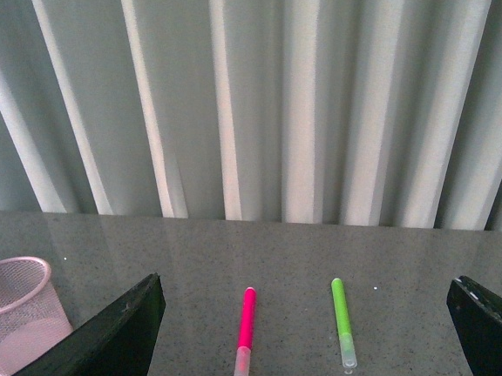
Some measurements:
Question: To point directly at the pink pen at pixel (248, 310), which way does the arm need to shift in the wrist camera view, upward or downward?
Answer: down

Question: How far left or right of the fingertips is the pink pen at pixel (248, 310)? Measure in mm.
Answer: left: 37 mm

